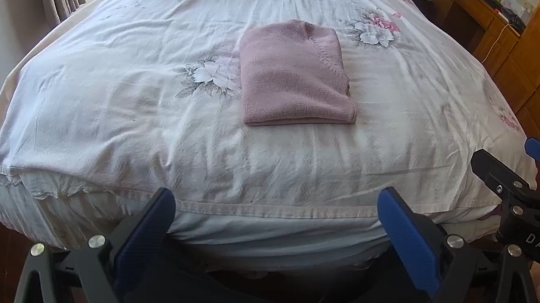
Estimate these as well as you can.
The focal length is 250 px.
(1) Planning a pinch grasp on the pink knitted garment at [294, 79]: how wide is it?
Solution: 0.209 metres
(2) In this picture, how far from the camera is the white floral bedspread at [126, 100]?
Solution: 0.414 metres
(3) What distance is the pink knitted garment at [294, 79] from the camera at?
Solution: 0.461 metres
